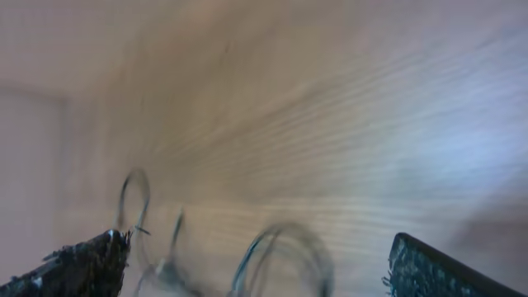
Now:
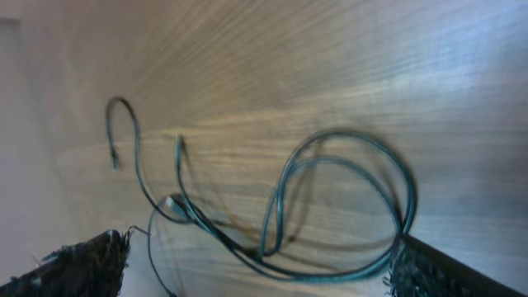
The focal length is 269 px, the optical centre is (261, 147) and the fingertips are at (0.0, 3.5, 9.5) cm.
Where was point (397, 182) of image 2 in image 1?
[316, 271]
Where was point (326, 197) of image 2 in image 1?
[276, 278]
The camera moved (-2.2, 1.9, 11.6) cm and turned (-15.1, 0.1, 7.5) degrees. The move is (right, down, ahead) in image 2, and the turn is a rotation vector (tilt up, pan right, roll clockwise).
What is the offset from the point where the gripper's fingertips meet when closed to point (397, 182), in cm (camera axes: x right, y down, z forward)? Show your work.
Same point in image 1: (316, 271)
Lens distortion: small
Without the rotation = (316, 271) rotated by (15.1, -0.1, -7.5) degrees = (321, 186)
Disparity in x = 321 − 397 = -76 px
Pixels from centre = 321 − 261 = 60 px
Depth = (focal length × move right − pixels from centre × move ahead) / disparity = (269 × (-2.2) − 60 × 11.6) / (-76) = (-591.8 − 696) / (-76) = -1287.8 / (-76) = 16.9 cm
Right of the camera = (x − centre x) × depth / focal length = (397 − 261) × 16.9 / 269 = 8.5 cm
Down from the camera = (y − centre y) × depth / focal length = (182 − 147) × 16.9 / 269 = 2.2 cm
Offset = (right, down, depth) − fingertips = (8.5, 2.2, 16.9) − (0.0, 3.5, 9.5) = (8.5, -1.3, 7.4) cm
Between the fingers? no
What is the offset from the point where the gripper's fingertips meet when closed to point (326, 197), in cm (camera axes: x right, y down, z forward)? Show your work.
Same point in image 1: (276, 278)
Lens distortion: small
Without the rotation = (276, 278) rotated by (15.1, -0.1, -7.5) degrees = (285, 196)
Disparity in x = 285 − 326 = -41 px
Pixels from centre = 285 − 261 = 24 px
Depth = (focal length × move right − pixels from centre × move ahead) / disparity = (269 × (-2.2) − 24 × 11.6) / (-41) = (-591.8 − 278.4) / (-41) = -870.2 / (-41) = 21.2 cm
Right of the camera = (x − centre x) × depth / focal length = (326 − 261) × 21.2 / 269 = 5.1 cm
Down from the camera = (y − centre y) × depth / focal length = (197 − 147) × 21.2 / 269 = 3.9 cm
Offset = (right, down, depth) − fingertips = (5.1, 3.9, 21.2) − (0.0, 3.5, 9.5) = (5.1, 0.4, 11.7) cm
Between the fingers? no
